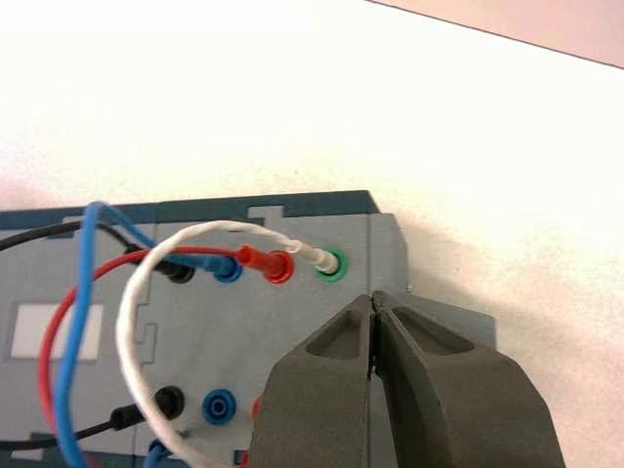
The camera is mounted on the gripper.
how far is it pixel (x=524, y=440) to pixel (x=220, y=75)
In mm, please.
Straight line: 310 mm.
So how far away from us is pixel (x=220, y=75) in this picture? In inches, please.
The depth is 12.4 in.
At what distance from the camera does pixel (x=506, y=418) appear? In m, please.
I'd estimate 0.068 m.
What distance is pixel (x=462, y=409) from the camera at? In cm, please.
Looks like 6.9 cm.
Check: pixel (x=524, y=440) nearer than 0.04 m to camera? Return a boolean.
False
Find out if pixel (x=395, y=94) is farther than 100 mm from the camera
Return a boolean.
True
